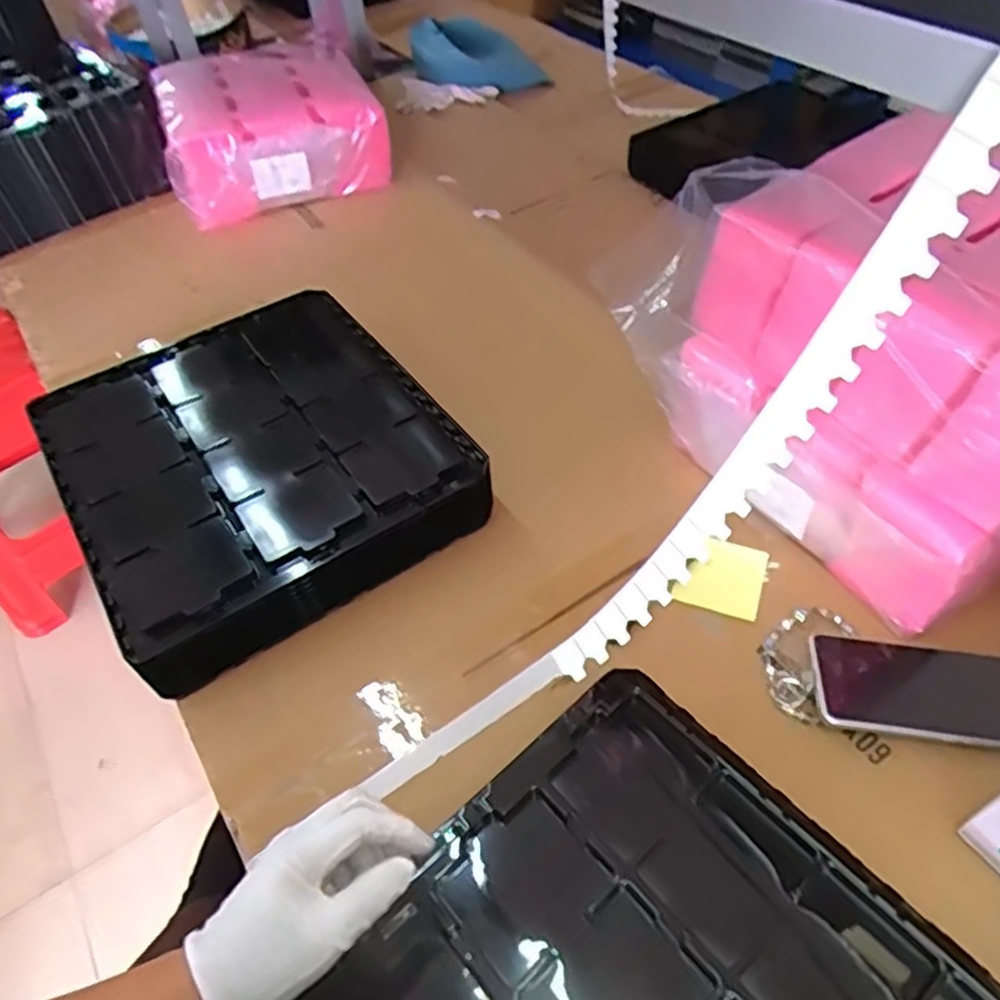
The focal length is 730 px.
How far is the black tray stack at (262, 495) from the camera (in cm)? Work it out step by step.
Endpoints: (114, 637), (484, 452)
True size: about 42.1 cm
Size in the image = sqrt((484 - 114)^2 + (637 - 452)^2) = 414 px
Distance = focal length * true size / size in the image = 730 * 42.1 / 414 = 74.2 cm
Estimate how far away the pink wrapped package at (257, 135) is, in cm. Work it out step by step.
Endpoints: (164, 150), (383, 108)
True size: about 34.5 cm
Size in the image = sqrt((383 - 164)^2 + (150 - 108)^2) = 223 px
Distance = focal length * true size / size in the image = 730 * 34.5 / 223 = 112.9 cm
